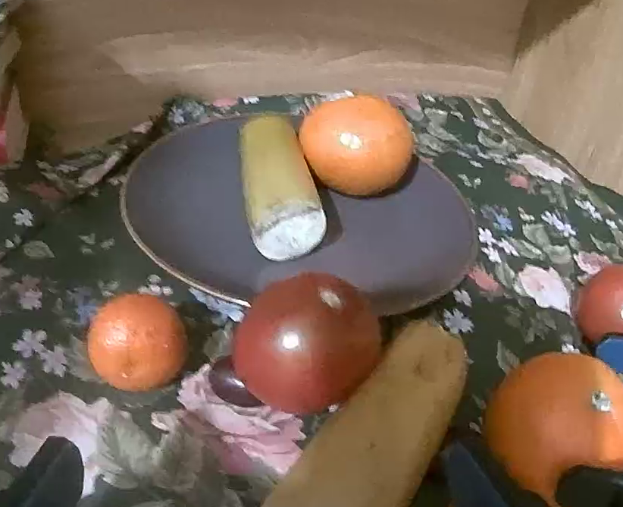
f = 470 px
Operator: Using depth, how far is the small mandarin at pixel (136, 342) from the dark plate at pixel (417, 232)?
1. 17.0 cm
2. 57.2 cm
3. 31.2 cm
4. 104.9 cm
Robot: 1.
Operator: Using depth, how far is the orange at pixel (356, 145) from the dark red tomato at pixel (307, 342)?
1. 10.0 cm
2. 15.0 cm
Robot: 2.
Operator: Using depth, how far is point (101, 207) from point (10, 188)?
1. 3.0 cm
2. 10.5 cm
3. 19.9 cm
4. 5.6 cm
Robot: 4.
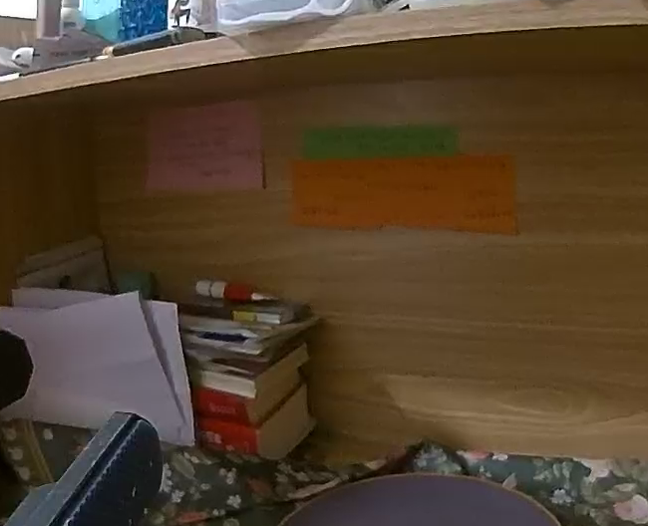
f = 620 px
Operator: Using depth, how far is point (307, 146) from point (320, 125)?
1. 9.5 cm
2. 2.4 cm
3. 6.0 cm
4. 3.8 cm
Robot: 2.
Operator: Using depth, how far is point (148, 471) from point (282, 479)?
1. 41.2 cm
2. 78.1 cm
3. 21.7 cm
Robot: 1.
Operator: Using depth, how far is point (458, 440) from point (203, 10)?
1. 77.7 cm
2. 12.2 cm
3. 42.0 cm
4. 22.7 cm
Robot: 3.
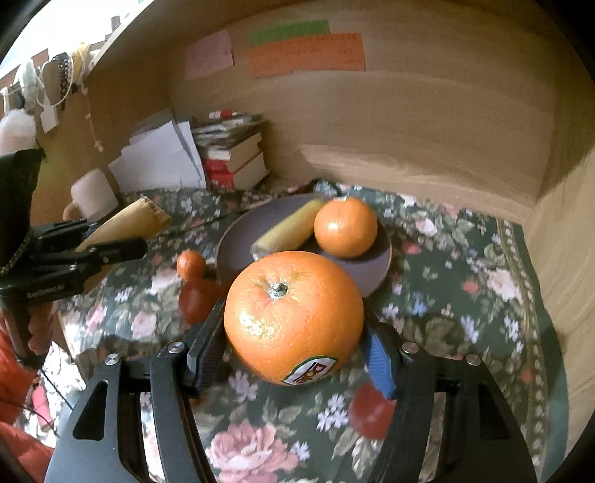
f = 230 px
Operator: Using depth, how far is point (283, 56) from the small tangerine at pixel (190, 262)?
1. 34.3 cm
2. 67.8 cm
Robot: 1.
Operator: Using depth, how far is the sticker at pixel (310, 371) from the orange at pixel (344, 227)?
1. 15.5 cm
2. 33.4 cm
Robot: 1.
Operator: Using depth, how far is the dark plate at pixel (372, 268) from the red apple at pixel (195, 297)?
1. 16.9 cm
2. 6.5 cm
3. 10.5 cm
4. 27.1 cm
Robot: 1.
